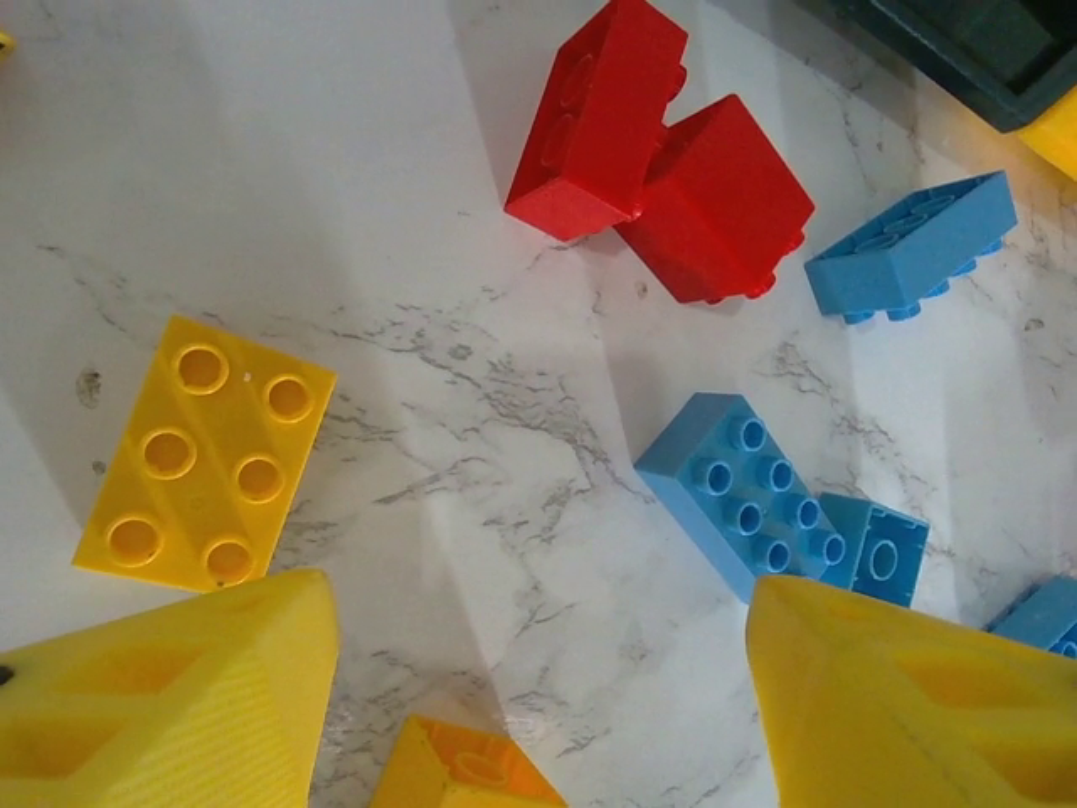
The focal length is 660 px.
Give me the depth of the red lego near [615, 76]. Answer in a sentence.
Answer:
The estimated depth of the red lego near [615, 76] from the camera is 14.5 cm.
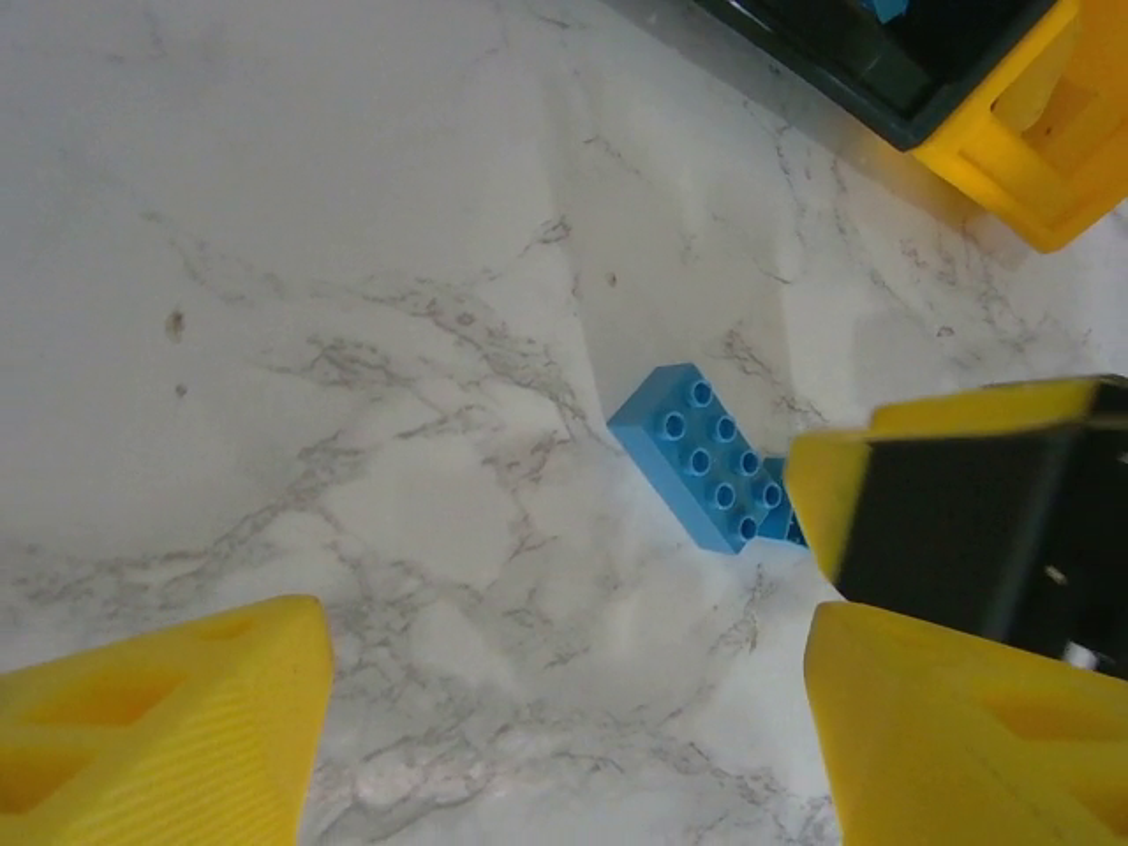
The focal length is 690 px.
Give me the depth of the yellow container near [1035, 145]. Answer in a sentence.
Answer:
The estimated depth of the yellow container near [1035, 145] from the camera is 31.8 cm.
